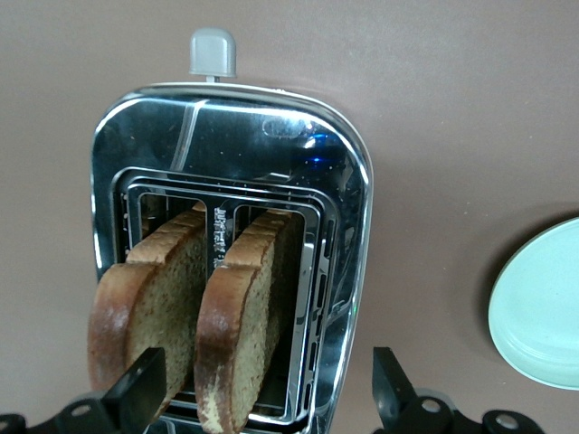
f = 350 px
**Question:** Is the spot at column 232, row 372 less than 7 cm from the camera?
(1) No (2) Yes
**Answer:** 1

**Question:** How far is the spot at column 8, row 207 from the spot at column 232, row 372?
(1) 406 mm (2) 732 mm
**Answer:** 1

